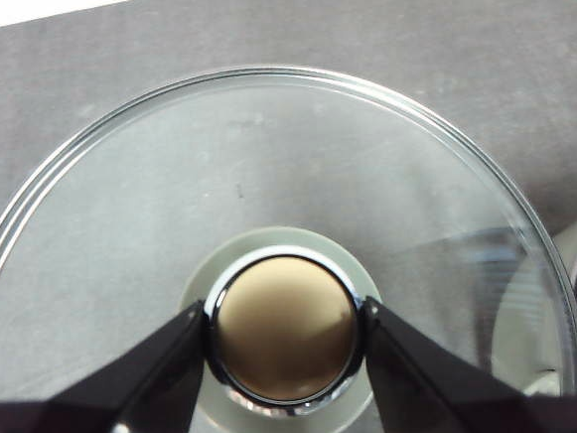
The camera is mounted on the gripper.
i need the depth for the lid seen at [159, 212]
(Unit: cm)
45.3 centimetres

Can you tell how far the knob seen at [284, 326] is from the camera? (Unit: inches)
4.6 inches

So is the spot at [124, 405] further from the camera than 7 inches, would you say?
No

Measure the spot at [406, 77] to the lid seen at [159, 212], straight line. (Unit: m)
0.294 metres

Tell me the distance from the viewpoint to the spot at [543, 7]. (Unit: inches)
19.4 inches

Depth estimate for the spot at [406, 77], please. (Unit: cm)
48.2 centimetres

